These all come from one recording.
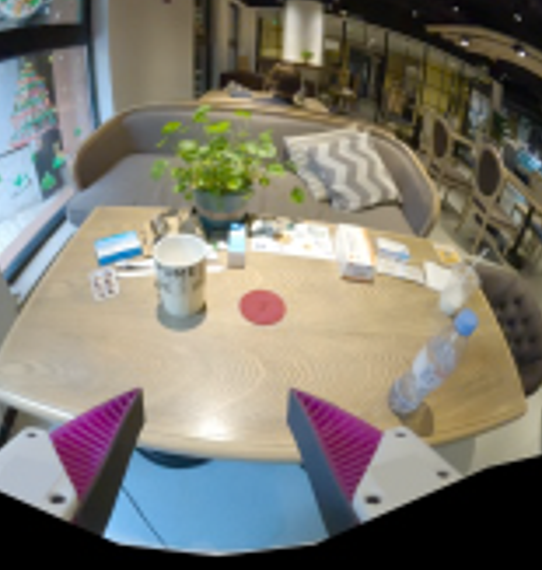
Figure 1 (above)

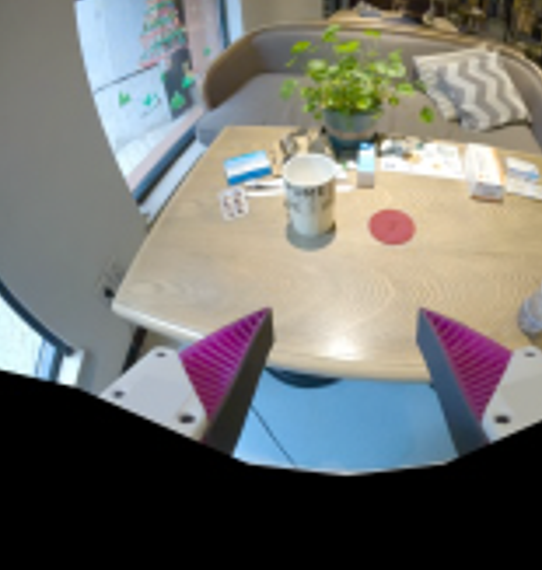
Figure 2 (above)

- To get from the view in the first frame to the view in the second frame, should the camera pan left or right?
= left
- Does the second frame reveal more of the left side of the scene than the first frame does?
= yes
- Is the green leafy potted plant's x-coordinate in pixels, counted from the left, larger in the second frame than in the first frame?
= yes
